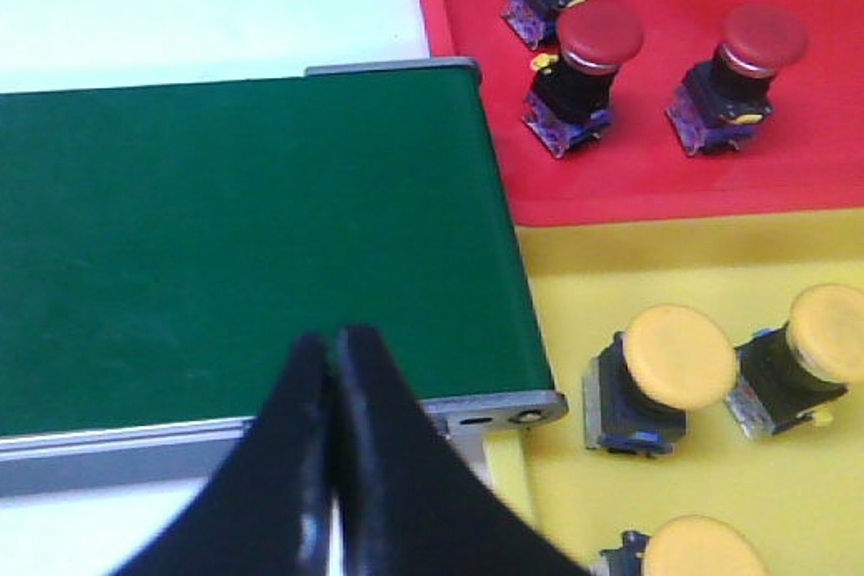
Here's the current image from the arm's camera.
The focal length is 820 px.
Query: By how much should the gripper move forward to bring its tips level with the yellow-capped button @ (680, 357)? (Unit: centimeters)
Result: 14.6 cm
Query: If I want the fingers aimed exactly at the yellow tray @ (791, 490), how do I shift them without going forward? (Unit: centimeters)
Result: Right by 18.1 cm, then down by 16.6 cm
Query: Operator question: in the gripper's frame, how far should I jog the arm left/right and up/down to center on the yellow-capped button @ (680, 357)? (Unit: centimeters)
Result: Right by 11.6 cm, then down by 8.9 cm
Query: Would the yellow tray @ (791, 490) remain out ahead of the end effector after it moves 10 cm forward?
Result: Yep
